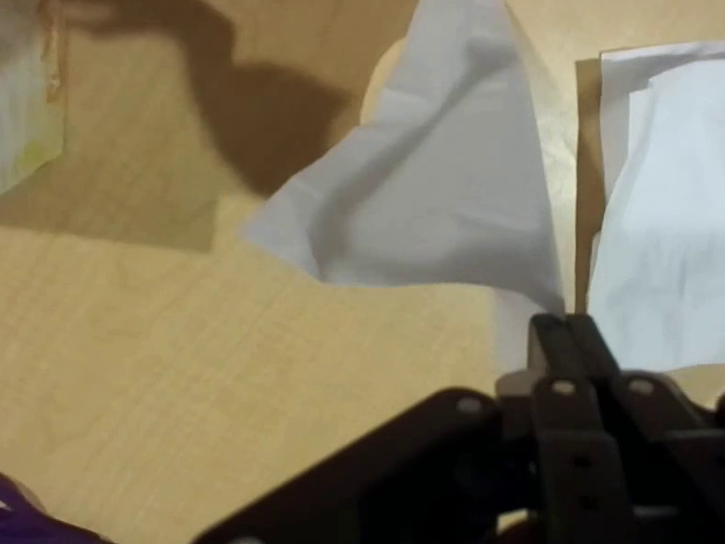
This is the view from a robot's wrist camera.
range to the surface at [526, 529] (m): 0.091
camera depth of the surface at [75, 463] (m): 0.425
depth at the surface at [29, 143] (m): 0.306
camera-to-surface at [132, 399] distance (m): 0.412
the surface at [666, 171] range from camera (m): 0.373
